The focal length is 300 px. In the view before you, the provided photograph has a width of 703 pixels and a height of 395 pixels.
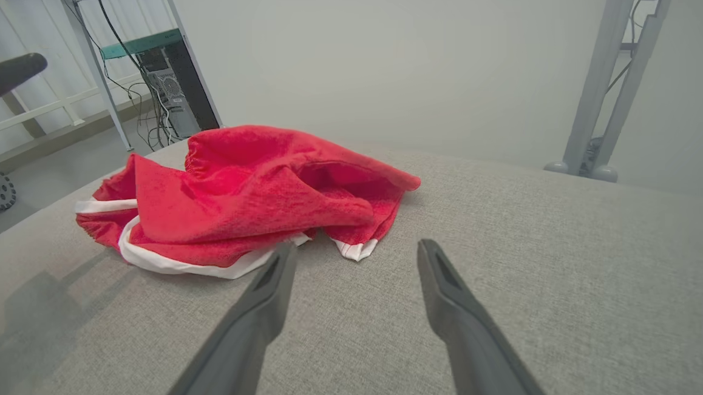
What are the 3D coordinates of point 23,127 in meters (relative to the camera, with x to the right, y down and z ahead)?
(-1.541, -0.331, 1.331)

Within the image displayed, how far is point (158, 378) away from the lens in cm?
17.7

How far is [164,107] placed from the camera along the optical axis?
4.023 feet

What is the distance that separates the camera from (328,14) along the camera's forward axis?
0.592 m

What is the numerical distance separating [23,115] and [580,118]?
209.3 cm

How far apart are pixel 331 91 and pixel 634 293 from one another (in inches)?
25.35

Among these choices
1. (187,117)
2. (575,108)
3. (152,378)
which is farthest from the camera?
(187,117)

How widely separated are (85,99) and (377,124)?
1.659 meters

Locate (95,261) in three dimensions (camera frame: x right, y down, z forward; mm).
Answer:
(-246, 62, 280)

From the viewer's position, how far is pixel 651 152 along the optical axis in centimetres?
45.2

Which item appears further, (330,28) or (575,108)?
(330,28)

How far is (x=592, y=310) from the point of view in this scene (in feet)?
0.542

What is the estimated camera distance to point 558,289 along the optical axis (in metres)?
0.180

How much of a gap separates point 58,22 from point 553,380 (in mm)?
2108

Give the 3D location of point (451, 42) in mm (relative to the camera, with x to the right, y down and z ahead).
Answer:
(172, -268, 512)

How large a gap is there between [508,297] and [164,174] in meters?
0.280

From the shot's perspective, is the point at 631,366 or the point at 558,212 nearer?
the point at 631,366

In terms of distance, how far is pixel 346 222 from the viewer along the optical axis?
221 mm

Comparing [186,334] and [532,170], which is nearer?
[186,334]

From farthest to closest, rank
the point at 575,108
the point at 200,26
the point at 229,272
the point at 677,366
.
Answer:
the point at 200,26
the point at 575,108
the point at 229,272
the point at 677,366

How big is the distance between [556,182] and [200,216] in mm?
321

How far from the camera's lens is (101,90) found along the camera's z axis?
3.904 feet

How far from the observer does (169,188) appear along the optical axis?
0.818 ft
